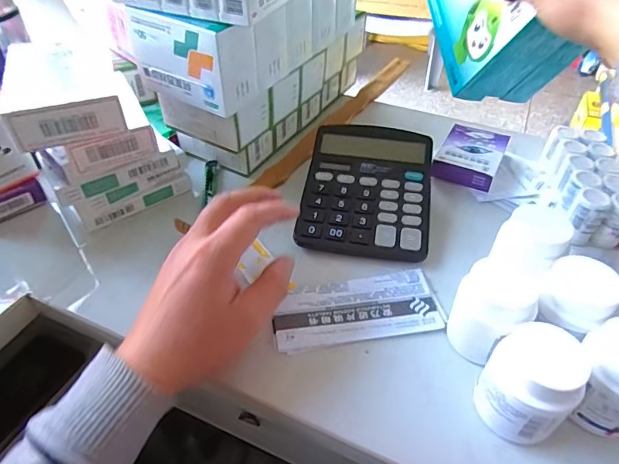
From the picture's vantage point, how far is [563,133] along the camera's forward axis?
1.490 ft

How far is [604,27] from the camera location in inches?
9.92

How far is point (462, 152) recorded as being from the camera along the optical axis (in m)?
0.47

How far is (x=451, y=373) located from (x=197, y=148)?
0.34 m

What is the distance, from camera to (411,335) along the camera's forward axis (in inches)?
13.15

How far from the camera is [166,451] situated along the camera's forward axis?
35.22 inches

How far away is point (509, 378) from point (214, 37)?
29.5 cm

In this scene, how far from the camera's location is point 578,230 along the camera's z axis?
39.2 cm

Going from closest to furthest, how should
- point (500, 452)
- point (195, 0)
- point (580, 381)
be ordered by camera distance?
point (580, 381) → point (500, 452) → point (195, 0)

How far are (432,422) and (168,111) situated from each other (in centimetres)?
34.9

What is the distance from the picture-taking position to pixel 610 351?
0.27 meters

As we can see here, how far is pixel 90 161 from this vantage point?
0.35 meters

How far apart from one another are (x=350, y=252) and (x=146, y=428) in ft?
0.67

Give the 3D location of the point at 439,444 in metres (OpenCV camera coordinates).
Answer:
(0.082, 0.133, 0.283)

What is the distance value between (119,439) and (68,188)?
0.732ft

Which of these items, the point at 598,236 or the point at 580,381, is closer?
the point at 580,381

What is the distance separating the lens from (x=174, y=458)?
89.9 cm

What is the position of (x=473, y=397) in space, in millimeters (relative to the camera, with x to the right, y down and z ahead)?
(108, 109, 297)

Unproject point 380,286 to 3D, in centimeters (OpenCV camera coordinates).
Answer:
(5.7, 4.4, 36.4)

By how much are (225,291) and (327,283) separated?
109mm

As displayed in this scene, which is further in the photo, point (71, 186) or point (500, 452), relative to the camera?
point (71, 186)

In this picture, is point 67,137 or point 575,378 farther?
point 67,137

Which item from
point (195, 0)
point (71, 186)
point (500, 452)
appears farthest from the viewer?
point (71, 186)
